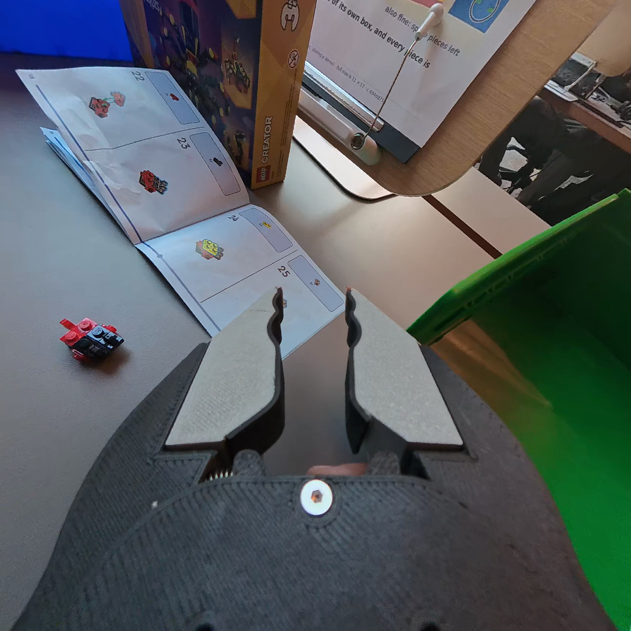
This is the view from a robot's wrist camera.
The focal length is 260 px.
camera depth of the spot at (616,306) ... 0.254 m
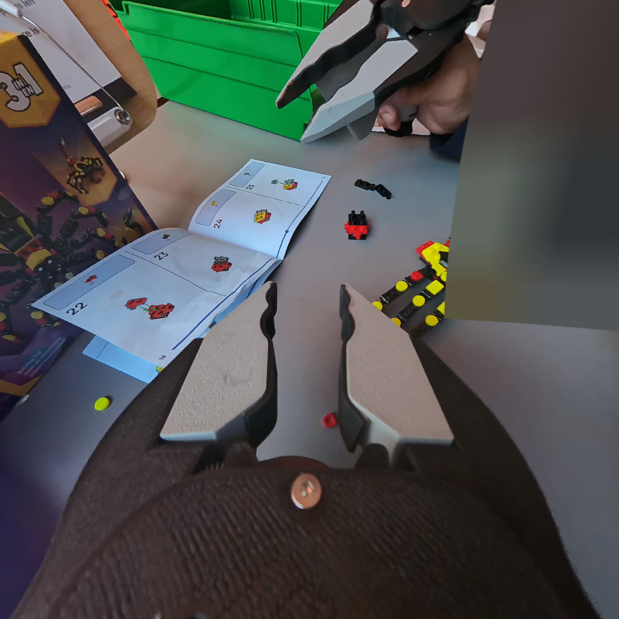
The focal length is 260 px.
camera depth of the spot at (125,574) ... 0.040 m
